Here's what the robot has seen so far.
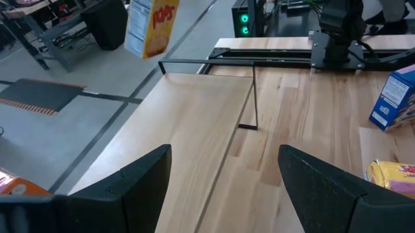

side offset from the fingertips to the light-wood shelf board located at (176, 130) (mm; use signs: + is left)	63
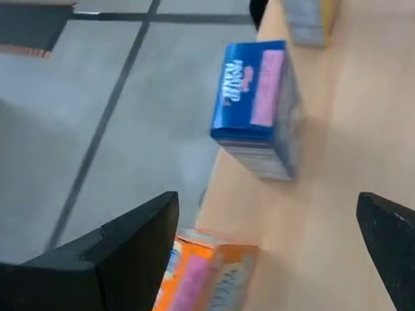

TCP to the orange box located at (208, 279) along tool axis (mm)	35
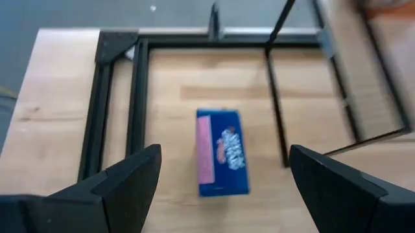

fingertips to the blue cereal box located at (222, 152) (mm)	62
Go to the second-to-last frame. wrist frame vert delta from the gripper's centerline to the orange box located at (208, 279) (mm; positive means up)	-67
